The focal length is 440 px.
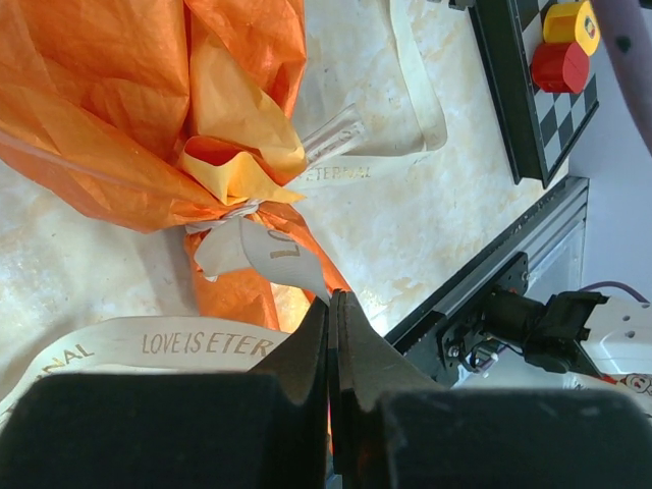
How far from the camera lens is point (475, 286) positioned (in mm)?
535

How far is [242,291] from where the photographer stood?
0.822 ft

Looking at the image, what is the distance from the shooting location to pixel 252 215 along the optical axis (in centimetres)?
25.3

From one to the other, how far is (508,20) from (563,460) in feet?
1.469

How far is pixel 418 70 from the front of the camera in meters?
0.379

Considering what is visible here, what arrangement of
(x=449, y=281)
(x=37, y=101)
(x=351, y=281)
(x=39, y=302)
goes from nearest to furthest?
1. (x=37, y=101)
2. (x=39, y=302)
3. (x=351, y=281)
4. (x=449, y=281)

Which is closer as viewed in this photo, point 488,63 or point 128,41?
point 128,41

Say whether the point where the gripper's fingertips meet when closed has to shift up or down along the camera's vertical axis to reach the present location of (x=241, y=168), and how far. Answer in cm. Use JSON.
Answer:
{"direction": "up", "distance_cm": 5.4}

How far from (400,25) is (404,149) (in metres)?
0.101

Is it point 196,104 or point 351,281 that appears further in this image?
point 351,281

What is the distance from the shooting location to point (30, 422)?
0.033 meters

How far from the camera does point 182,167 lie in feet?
0.647

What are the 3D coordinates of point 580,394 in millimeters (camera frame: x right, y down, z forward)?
(19, 11, 32)

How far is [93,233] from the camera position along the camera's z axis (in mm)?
243

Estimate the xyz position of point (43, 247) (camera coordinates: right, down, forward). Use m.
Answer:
(-0.146, 0.001, 0.229)

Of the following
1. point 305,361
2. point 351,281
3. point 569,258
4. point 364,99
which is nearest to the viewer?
point 305,361

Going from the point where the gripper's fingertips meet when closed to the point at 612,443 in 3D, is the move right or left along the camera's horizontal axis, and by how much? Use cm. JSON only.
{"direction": "right", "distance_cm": 1.7}

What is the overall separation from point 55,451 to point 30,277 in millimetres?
239

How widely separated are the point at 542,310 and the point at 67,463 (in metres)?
0.552

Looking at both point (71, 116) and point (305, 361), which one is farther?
point (71, 116)

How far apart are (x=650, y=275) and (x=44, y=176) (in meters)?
0.839

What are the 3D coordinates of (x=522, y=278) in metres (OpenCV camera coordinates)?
(0.275, 0.048, 0.609)

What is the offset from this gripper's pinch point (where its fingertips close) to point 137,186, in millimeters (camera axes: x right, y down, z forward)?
(-79, -42, 27)

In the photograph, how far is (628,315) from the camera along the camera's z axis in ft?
1.364

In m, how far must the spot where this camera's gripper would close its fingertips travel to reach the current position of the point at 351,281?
0.245

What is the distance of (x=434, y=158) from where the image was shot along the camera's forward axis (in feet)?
1.397

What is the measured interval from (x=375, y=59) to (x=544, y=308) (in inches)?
13.65
